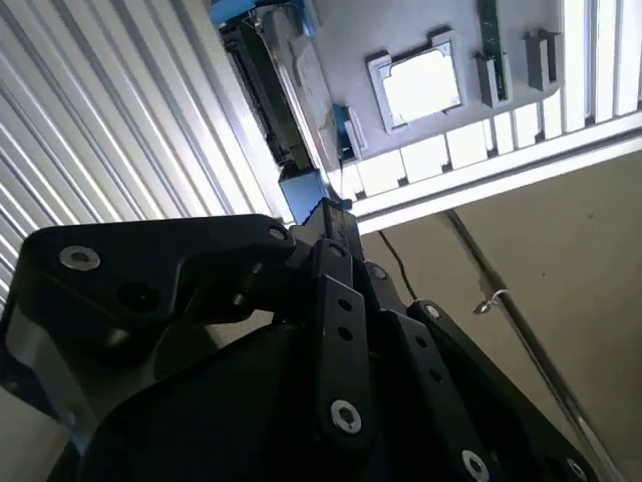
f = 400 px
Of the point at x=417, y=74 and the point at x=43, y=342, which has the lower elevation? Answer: point at x=417, y=74
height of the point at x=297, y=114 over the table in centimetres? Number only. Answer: 15.4
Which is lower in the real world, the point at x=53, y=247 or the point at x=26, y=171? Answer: point at x=26, y=171
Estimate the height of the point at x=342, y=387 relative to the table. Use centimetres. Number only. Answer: 28.2
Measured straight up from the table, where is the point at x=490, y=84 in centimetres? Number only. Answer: 2.4
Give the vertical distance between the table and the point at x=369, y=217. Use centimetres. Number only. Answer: 0.0
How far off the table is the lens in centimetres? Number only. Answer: 32.7
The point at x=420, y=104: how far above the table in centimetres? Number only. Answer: 1.9
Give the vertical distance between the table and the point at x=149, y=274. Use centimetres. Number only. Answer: 26.6
